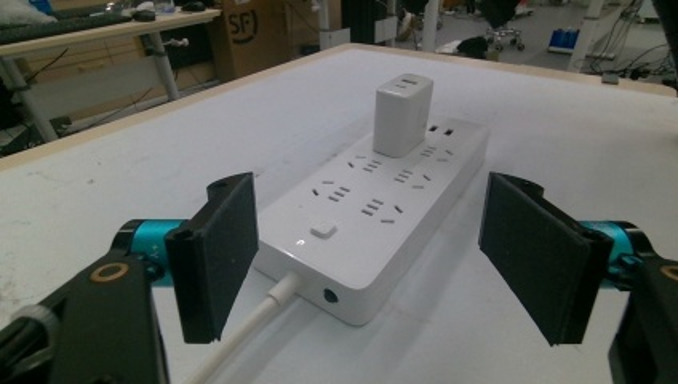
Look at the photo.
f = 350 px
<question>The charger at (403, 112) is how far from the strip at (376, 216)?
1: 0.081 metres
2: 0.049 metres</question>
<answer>1</answer>
